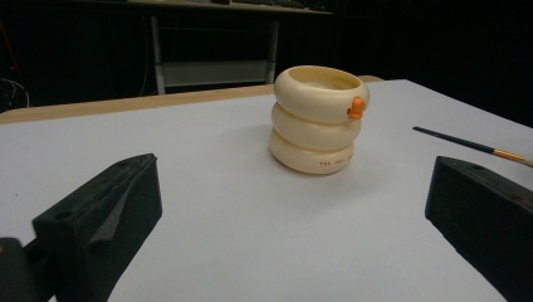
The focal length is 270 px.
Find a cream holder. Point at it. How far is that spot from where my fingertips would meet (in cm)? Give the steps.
Where the fingertips would meet: pixel (290, 169), depth ≈ 11.4 cm
Cream holder: pixel (322, 96), depth ≈ 25.7 cm
Ahead = object depth − fingertip depth = 25.7 − 11.4 = 14.3 cm
Right of the fingertips ≈ 4.3 cm
Down from the fingertips ≈ -5.9 cm
Total distance = √(ahead² + right² + down²) = √(14.3² + 4.3² + (-5.9)²) = 16.1 cm
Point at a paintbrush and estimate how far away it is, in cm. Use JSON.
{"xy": [505, 154], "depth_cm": 38.3}
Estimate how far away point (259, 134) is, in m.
0.38
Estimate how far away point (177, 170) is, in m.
0.29
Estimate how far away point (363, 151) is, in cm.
36.3
